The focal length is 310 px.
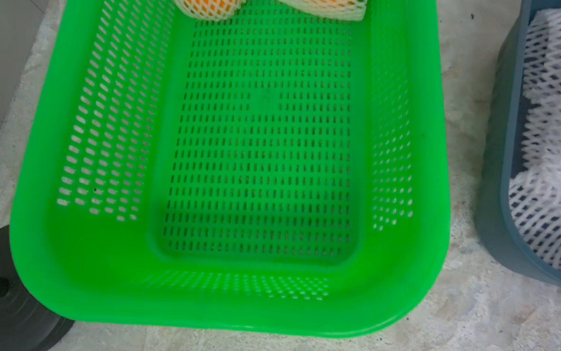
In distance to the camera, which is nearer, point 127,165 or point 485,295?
point 485,295

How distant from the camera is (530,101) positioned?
25.2cm

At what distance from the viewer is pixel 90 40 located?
253mm

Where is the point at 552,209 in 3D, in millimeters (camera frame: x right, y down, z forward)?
(193, 23, 198)

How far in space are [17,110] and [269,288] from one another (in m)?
0.34

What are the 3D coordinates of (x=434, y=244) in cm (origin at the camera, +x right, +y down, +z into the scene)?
(8.4, 3.6, 15.8)

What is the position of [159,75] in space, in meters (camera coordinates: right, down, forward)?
(-0.116, -0.090, 0.318)

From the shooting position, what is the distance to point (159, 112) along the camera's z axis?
1.028 feet

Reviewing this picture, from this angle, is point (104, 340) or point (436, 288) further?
point (104, 340)

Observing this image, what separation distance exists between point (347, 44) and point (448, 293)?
23.8 cm

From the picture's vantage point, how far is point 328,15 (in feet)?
1.01

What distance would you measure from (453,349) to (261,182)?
0.667ft

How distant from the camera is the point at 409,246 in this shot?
0.548ft

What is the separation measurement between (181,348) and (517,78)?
1.064 ft

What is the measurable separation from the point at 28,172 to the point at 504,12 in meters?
0.42

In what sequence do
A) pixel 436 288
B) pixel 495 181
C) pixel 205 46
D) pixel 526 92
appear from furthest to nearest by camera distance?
pixel 205 46 → pixel 526 92 → pixel 436 288 → pixel 495 181

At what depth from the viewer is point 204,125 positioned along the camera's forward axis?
12.22 inches

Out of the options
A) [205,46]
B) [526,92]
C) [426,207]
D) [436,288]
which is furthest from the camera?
[205,46]

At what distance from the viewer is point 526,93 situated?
0.835 feet

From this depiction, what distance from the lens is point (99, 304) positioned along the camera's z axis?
7.12 inches

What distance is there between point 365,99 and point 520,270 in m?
0.18

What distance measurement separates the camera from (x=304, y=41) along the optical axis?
0.32 metres

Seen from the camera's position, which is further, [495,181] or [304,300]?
[495,181]
